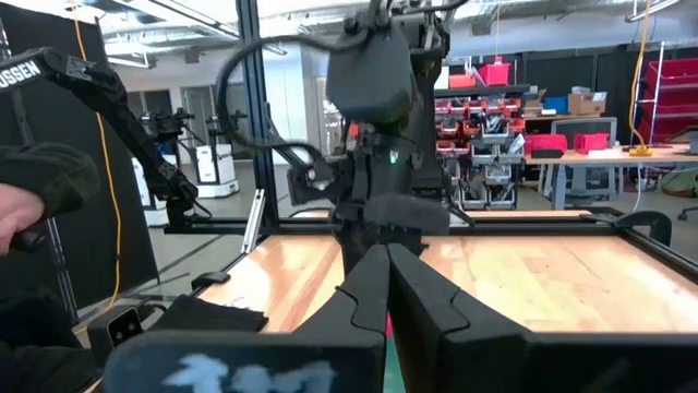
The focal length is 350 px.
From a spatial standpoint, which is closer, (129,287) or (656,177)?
(129,287)

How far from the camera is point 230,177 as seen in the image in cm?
451.4

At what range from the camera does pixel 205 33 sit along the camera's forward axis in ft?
15.088

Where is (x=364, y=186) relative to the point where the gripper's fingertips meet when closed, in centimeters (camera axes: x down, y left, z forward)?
(-2.9, -0.1, 18.8)

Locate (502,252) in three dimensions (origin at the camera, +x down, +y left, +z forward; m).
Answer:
(0.098, -0.274, 0.637)

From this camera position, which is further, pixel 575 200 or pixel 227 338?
pixel 575 200

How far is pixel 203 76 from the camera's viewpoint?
4.703 meters

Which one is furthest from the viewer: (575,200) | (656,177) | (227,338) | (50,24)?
(656,177)

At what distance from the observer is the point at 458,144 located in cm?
220.3

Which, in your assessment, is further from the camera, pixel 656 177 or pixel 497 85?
pixel 656 177

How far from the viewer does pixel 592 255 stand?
23.52 inches

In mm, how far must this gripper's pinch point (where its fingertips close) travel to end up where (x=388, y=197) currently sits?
134

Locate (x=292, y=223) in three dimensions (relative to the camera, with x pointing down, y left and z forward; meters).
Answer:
(0.060, 0.138, 0.846)

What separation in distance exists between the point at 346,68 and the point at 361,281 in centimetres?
20.6

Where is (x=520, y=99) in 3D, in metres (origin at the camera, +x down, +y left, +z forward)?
(-0.578, -1.001, 2.069)

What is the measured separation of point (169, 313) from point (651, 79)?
4.549m

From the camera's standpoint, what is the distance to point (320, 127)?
4639mm

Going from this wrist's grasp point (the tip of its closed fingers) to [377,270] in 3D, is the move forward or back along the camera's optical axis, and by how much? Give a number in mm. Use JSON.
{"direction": "back", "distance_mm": 26}

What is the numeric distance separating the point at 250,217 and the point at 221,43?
4659 millimetres

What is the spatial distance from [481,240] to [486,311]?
685mm

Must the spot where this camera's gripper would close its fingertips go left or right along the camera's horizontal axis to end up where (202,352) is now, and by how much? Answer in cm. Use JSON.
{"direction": "left", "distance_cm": 2.5}

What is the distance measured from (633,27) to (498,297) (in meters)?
5.097

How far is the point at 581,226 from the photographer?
699mm

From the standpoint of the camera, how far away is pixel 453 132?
7.199 feet

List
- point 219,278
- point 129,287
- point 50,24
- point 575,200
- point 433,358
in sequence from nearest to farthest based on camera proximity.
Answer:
point 433,358, point 219,278, point 50,24, point 129,287, point 575,200

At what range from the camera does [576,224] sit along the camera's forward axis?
0.716m

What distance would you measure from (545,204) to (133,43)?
5165 mm
